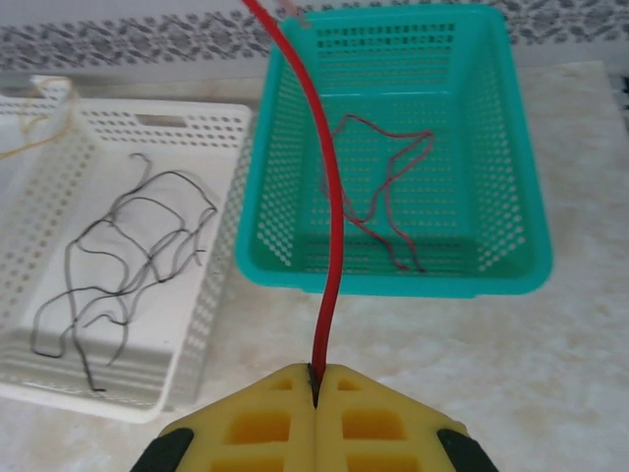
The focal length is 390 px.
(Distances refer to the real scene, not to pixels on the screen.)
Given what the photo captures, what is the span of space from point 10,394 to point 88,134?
33.7 centimetres

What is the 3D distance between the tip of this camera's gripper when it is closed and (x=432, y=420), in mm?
34

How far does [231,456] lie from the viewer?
0.059m

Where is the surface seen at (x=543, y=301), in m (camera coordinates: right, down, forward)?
(0.235, 0.063, 0.392)

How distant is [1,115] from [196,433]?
0.726 m

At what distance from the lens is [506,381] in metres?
0.364

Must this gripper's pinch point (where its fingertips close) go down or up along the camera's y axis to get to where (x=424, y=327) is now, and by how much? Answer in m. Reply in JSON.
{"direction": "down", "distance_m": 0.054}

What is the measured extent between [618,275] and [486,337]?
0.512 feet

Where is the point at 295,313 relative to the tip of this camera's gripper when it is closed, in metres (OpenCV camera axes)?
(-0.022, 0.043, 0.323)

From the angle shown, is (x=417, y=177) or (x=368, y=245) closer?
(x=368, y=245)

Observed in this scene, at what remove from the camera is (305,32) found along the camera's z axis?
46.3 centimetres

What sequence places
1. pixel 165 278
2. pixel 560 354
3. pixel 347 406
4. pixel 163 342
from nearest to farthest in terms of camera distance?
pixel 347 406
pixel 560 354
pixel 163 342
pixel 165 278

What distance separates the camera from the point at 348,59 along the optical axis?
19.13 inches

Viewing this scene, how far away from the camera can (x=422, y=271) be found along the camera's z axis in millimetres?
415

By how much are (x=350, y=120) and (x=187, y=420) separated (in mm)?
495

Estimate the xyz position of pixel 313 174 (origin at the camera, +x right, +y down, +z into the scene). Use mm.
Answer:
(-2, -82, 486)

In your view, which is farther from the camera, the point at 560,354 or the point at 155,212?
the point at 155,212

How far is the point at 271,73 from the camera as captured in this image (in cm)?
43.3

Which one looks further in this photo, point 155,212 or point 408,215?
point 155,212

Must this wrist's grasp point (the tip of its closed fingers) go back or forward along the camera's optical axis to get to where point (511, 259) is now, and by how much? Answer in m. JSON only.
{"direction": "forward", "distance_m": 0.241}

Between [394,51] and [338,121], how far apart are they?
109 mm

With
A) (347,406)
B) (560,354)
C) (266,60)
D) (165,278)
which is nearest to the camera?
(347,406)

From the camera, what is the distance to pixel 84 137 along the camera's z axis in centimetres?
51.3

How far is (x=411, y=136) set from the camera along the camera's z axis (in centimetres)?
49.6

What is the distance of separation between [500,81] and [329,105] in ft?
0.727

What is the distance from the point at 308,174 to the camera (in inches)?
19.14

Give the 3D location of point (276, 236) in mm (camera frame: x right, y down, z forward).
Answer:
(-39, -4, 398)
